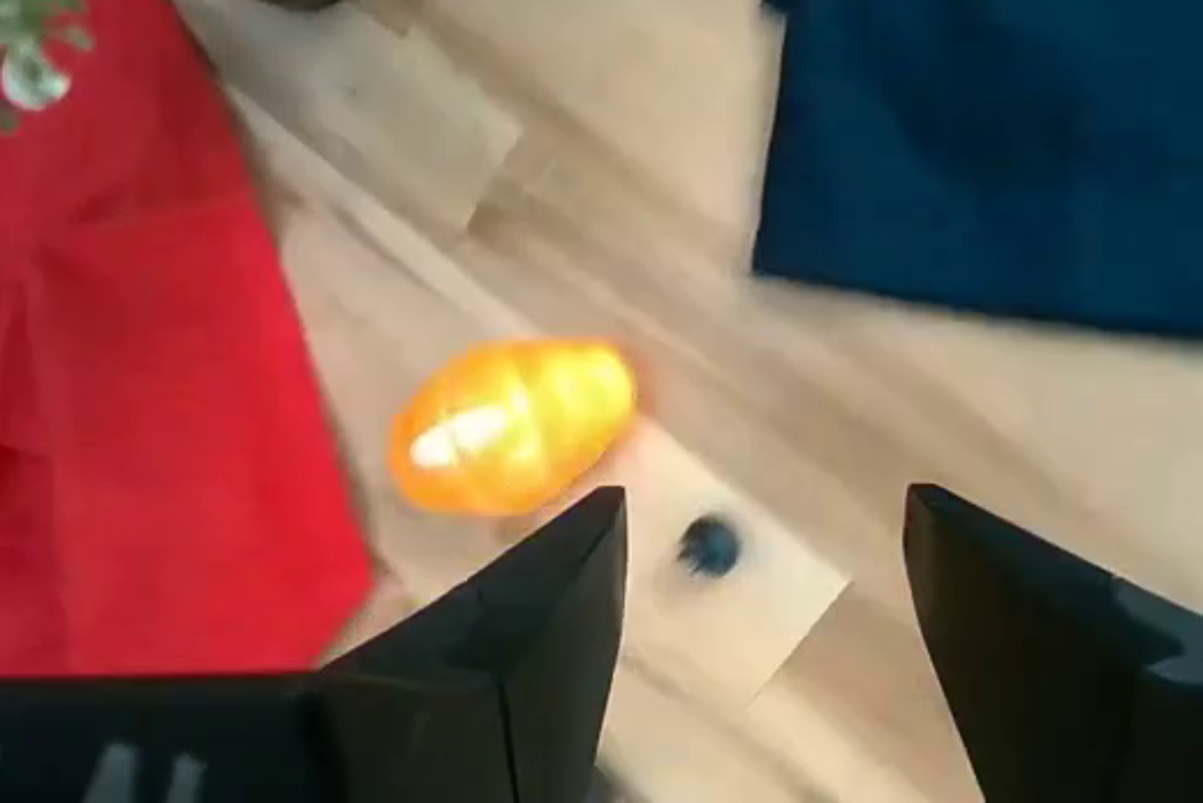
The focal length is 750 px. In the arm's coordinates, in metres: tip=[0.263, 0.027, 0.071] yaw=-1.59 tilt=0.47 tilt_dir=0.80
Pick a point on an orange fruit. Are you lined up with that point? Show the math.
Orange fruit: pixel (510, 424)
Going straight down, the gripper lands at: (864, 451)
Error right in the picture ~ -0.079 m
Error up in the picture ~ 0.006 m
Picture right, in the arm's axes = (cos(yaw), sin(yaw)) = (cos(-1.59), sin(-1.59)) = (-0.019, -1.000)
Picture up, in the arm's axes = (-sin(yaw), cos(yaw)) = (1.000, -0.019)
Move = error right * picture right + error up * picture up = -0.079 * (-0.019, -1.000) + 0.006 * (1.000, -0.019) = (0.008, 0.079) m
New position = tip + move = (0.263, 0.027) + (0.008, 0.079) = (0.271, 0.106) m
Distance to move = sqrt(0.008**2 + 0.079**2) = 0.079 m
Lined up (within 0.02 m)? 0.079 >= 0.02, so no
